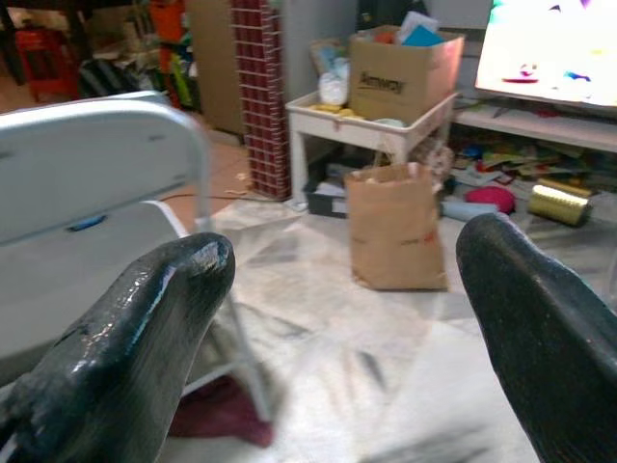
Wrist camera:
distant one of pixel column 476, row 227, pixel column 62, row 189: pixel column 62, row 189
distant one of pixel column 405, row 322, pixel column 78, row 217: pixel column 405, row 322
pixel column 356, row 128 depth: 50.8 inches
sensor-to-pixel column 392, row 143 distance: 48.5 inches
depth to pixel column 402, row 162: 49.2 inches
